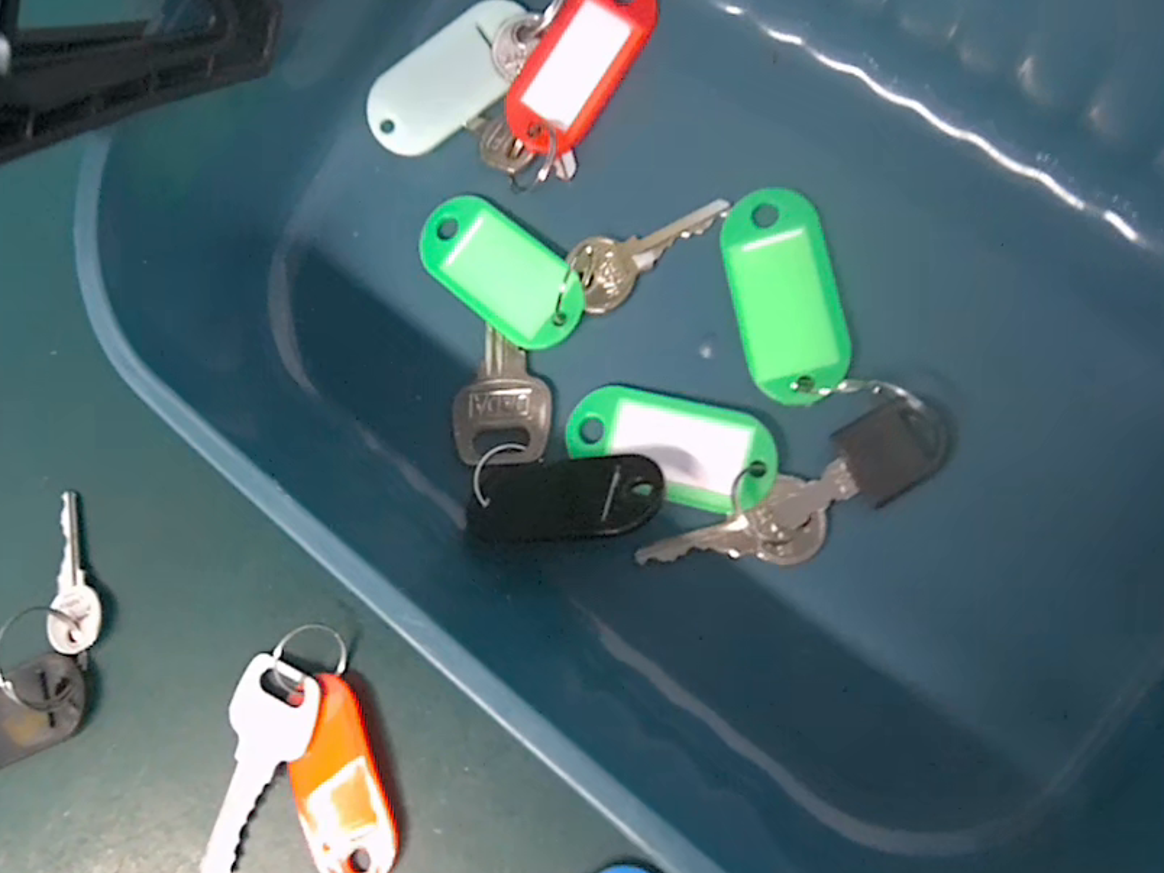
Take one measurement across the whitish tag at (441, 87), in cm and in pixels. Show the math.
Actual size ≈ 5.1 cm
Edge pixels: (375, 139), (535, 15)
Size in pixels = √((535 − 375)² + (139 − 15)²) = 202 px
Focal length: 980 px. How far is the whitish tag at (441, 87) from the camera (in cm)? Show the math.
Depth = focal length × actual size ÷ size in pixels = 980 × 5.1 ÷ 202 = 24.7 cm
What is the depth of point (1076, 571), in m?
0.205
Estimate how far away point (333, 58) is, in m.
0.249
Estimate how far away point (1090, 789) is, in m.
0.197
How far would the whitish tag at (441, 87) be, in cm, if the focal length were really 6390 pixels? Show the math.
Depth = focal length × actual size ÷ size in pixels = 6390 × 5.1 ÷ 202 = 161.3 cm
